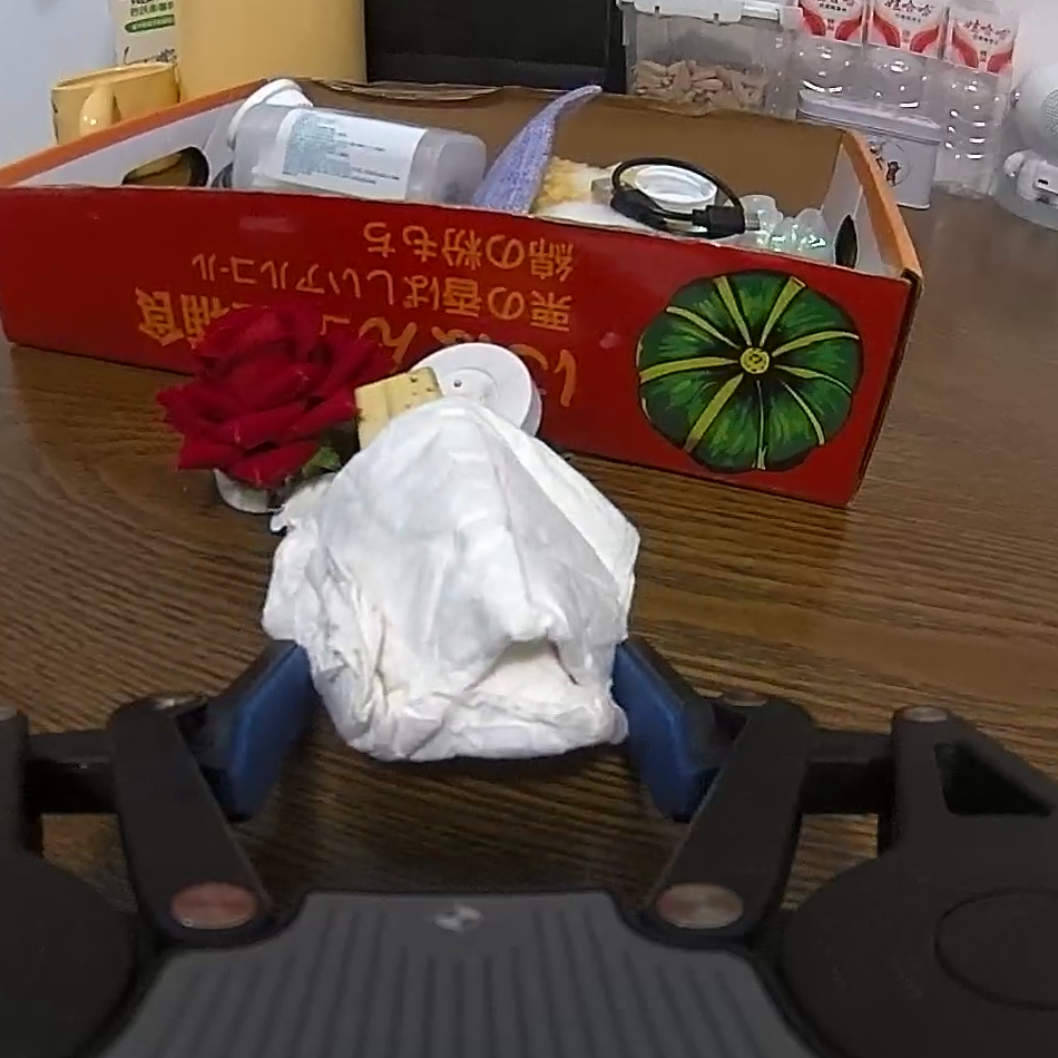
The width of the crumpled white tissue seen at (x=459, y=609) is 62 mm.
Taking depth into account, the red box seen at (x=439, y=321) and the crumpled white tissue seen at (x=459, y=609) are 127 mm apart.
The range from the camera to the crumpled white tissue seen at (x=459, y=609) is 117 mm.
